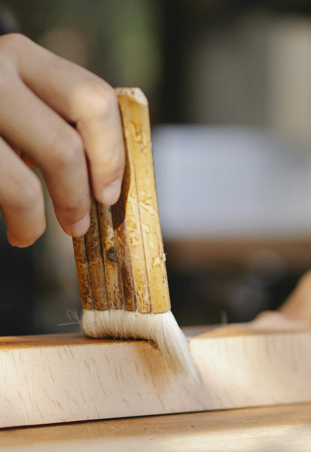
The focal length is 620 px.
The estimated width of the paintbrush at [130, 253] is 4 centimetres.
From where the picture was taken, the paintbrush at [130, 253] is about 28 centimetres away.
